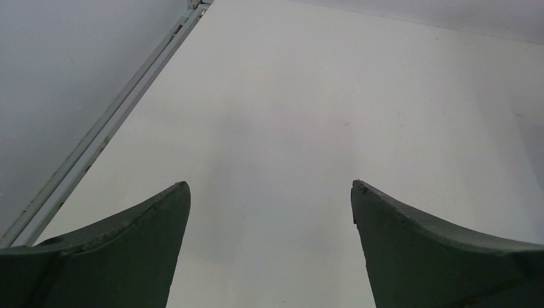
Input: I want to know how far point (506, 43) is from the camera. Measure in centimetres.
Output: 42.3 centimetres.
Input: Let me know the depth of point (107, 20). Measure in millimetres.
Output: 332 millimetres.
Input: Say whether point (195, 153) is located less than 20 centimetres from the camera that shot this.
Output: No.
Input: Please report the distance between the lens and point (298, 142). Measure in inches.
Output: 11.6 inches.
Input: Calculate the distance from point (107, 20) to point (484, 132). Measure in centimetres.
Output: 46.9 centimetres.
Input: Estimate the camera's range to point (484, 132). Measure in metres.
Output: 0.317 metres.
